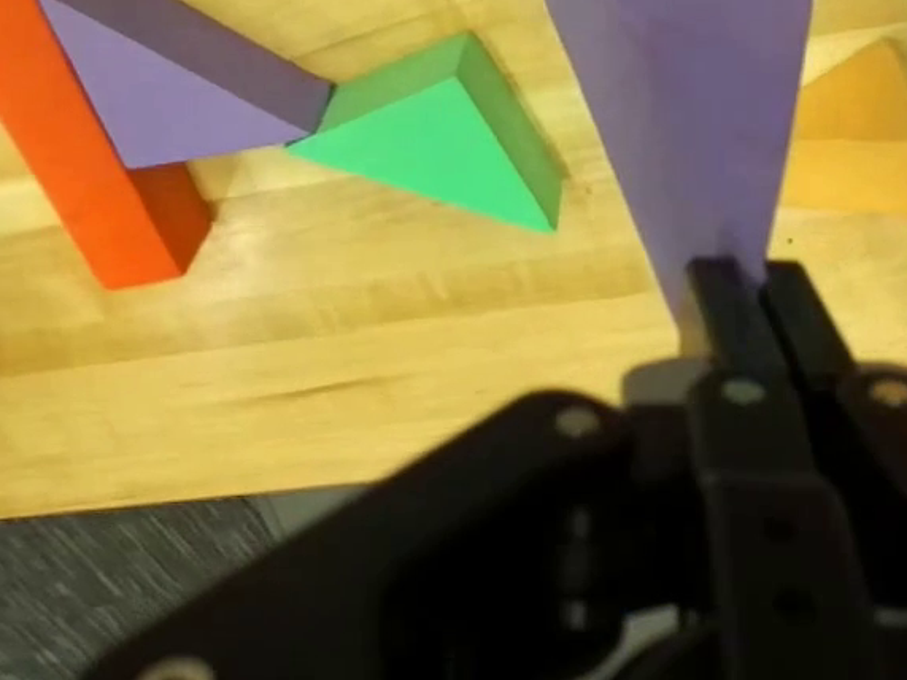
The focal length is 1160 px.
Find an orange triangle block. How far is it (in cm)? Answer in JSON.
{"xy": [885, 134], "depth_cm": 36.6}
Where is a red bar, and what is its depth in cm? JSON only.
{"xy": [51, 86], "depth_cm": 40.9}
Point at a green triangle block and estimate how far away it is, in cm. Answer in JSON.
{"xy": [432, 137], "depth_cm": 40.7}
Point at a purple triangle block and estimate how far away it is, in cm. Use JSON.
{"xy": [178, 69], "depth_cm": 40.0}
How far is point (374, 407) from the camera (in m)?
0.539
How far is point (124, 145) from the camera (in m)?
0.420
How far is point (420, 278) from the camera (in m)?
0.493
